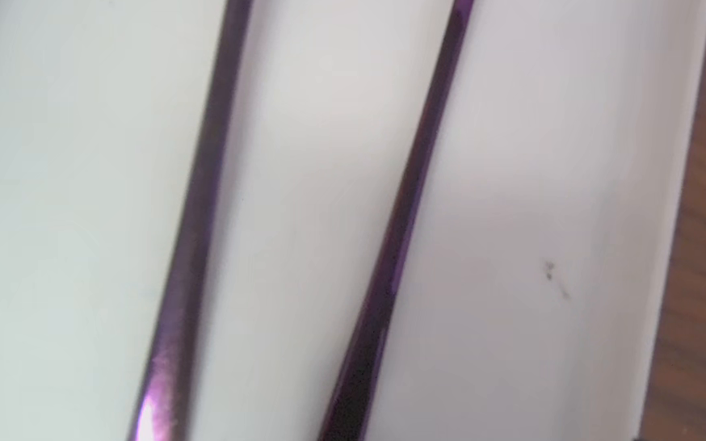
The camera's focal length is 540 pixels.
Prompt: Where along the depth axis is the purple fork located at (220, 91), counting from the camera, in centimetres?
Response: 11.6

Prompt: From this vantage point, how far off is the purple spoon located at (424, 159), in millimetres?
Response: 115

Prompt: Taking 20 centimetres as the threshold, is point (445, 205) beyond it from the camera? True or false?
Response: False

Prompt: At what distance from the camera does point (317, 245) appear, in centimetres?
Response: 11.7

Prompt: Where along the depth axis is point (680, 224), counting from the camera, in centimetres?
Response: 11.4

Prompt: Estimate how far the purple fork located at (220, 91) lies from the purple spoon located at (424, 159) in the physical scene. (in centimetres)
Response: 4.4

